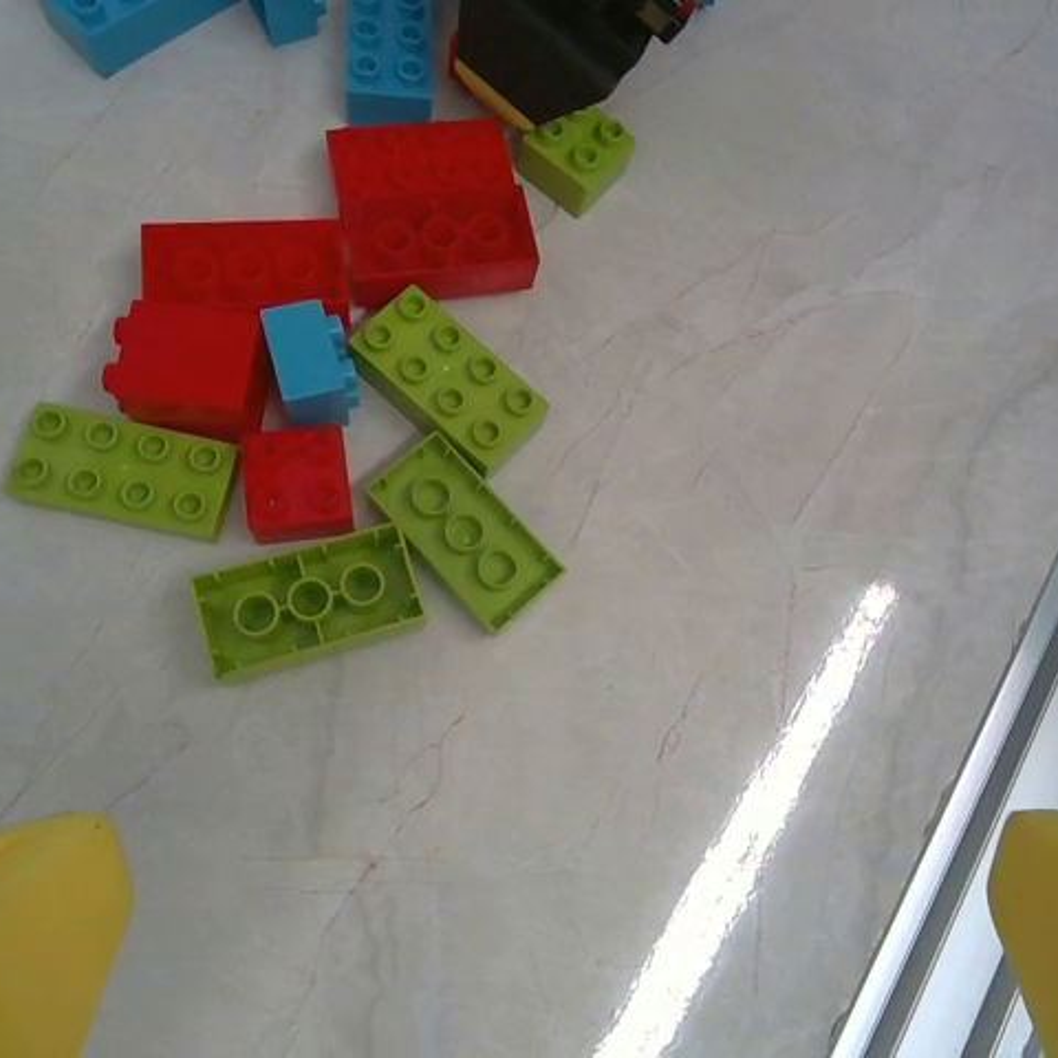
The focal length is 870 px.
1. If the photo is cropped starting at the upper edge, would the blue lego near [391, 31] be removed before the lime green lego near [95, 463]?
yes
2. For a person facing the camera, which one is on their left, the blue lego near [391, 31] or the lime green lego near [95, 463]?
the blue lego
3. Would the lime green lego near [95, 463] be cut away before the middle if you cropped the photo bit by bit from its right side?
no
